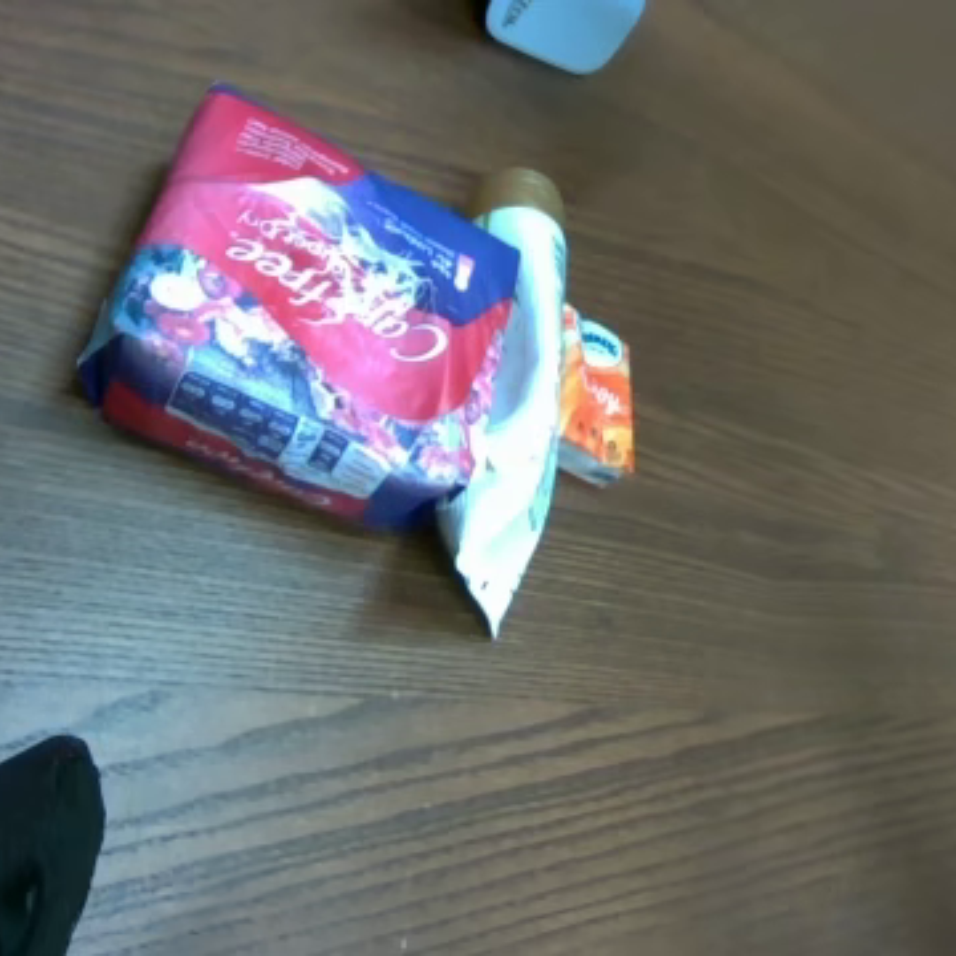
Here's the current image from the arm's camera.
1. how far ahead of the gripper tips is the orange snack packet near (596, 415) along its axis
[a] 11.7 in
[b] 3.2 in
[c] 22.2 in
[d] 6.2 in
[a] 11.7 in
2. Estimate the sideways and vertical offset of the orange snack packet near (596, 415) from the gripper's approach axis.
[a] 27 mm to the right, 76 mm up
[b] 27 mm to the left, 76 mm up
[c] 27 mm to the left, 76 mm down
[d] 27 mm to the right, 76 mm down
[d] 27 mm to the right, 76 mm down
